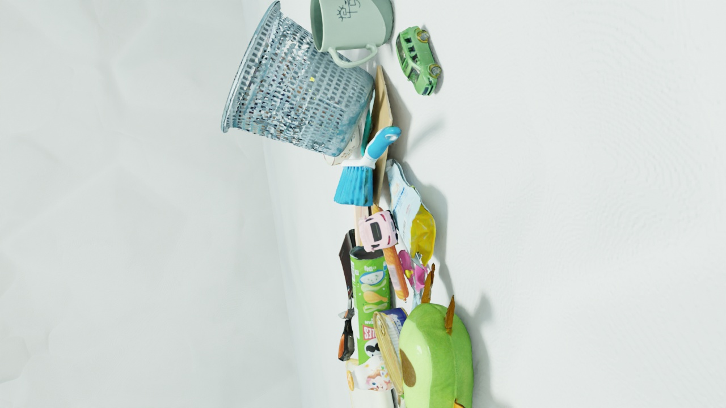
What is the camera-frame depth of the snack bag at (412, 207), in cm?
75.5
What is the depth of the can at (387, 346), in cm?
86.5
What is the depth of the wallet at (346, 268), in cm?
116.7
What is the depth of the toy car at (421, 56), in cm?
64.4
